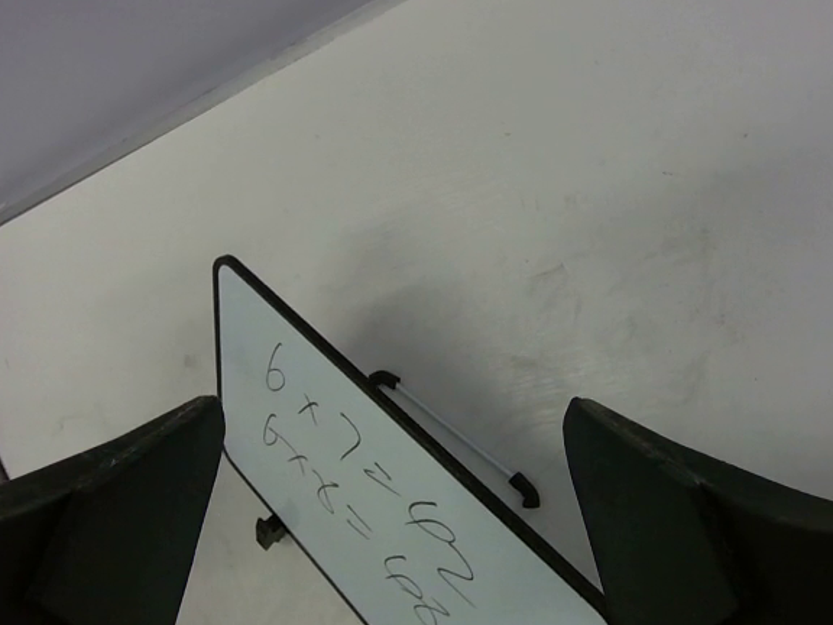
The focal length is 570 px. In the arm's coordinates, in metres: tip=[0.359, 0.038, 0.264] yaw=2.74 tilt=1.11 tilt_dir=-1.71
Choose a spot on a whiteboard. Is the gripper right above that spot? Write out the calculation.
Whiteboard: at (464, 595)
Going straight down, the gripper lands at: (572, 419)
Gap right in the image ≈ -0.039 m
Gap up in the image ≈ -0.093 m
Image right, in the arm's axes = (cos(yaw), sin(yaw)) = (cos(2.74), sin(2.74)) = (-0.920, 0.391)
Image up, in the arm's axes = (-sin(yaw), cos(yaw)) = (-0.391, -0.920)
Move = gap right × image right + gap up × image up = -0.039 × (-0.920, 0.391) + (-0.093) × (-0.391, -0.920) = (0.072, 0.070) m
New position = tip + move = (0.359, 0.038) + (0.072, 0.070) = (0.431, 0.108) m
Distance to move = √(0.072² + 0.070²) = 0.100 m
Lined up (within 0.02 m)? 0.100 ≥ 0.02, so no
